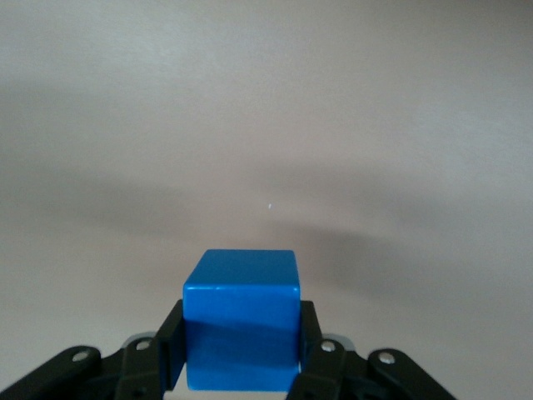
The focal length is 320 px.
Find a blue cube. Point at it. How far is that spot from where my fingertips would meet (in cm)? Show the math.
Where the fingertips would meet: pixel (247, 318), depth: about 16.4 cm
Blue cube: pixel (242, 329), depth: about 13.3 cm
Forward = object depth - fingertip depth = 13.3 - 16.4 = -3.1 cm
Right of the fingertips: about 0.0 cm
Down from the fingertips: about -0.7 cm
Straight-line distance = sqrt(forward^2 + right^2 + down^2) = sqrt((-3.1)^2 + 0.0^2 + (-0.7)^2) = 3.2 cm
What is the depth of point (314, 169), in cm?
32.1
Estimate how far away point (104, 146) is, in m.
0.321
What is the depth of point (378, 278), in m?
0.351
